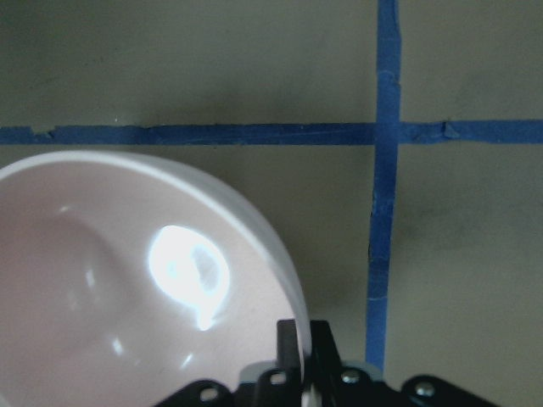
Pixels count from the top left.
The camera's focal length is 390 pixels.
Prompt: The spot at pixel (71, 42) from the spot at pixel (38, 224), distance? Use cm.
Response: 9.1 centimeters or so.

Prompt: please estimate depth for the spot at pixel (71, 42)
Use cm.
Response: The spot at pixel (71, 42) sits about 19.4 centimeters away.

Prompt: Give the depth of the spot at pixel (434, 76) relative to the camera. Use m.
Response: Approximately 0.163 meters.

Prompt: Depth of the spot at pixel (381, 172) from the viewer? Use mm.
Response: Roughly 179 millimeters.

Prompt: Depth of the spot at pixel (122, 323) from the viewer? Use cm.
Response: 21.2 centimeters.

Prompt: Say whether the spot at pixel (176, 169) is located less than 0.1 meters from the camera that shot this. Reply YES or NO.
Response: NO

